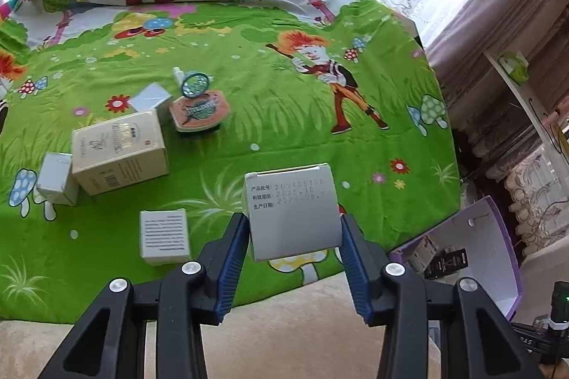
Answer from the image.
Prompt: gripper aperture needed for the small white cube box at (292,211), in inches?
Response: roughly 1.5 inches

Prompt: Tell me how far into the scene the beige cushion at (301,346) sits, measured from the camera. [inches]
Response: roughly 6.0 inches

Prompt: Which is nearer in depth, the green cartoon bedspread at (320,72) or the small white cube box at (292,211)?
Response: the small white cube box

